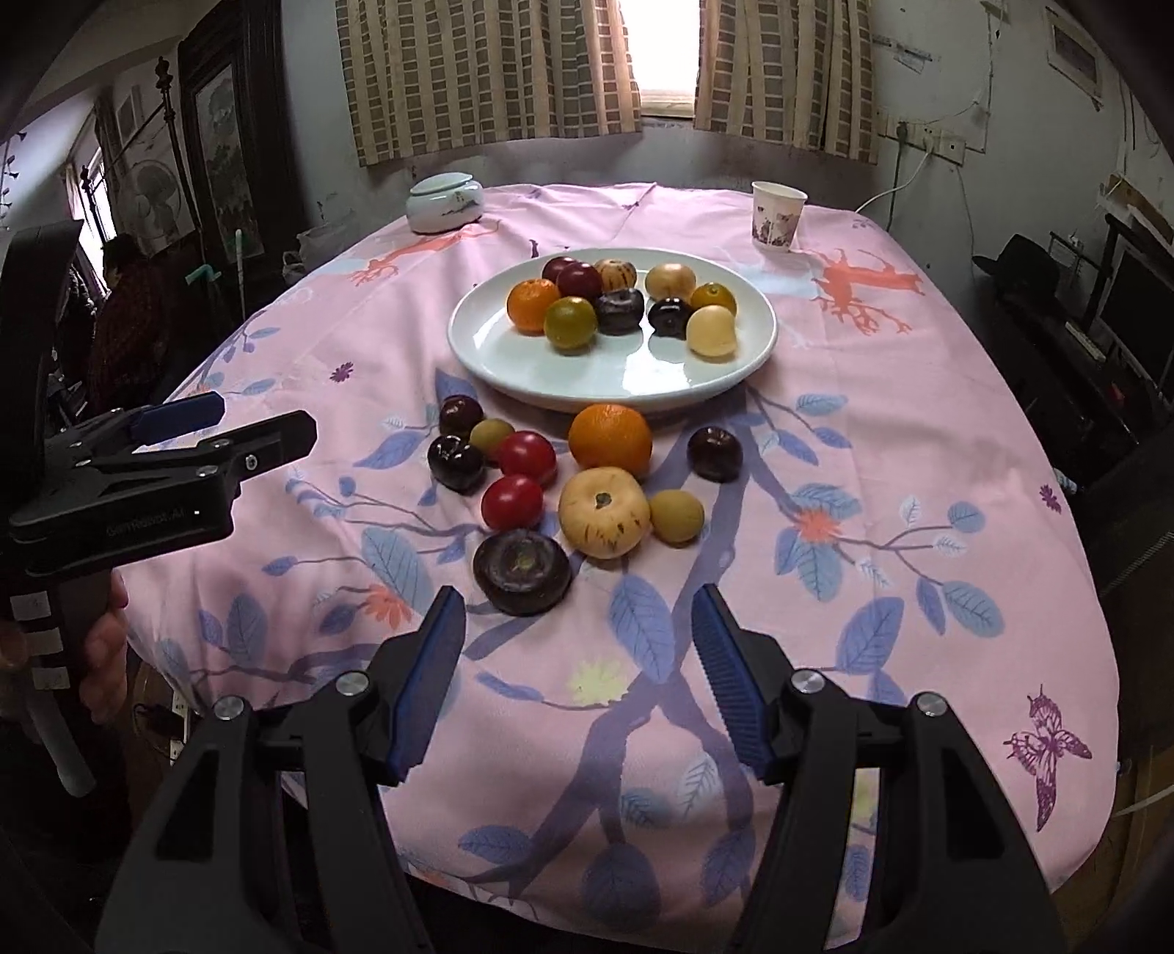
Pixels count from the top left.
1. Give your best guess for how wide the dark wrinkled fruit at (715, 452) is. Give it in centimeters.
roughly 3.2 cm
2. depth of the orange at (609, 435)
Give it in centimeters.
roughly 22.9 cm
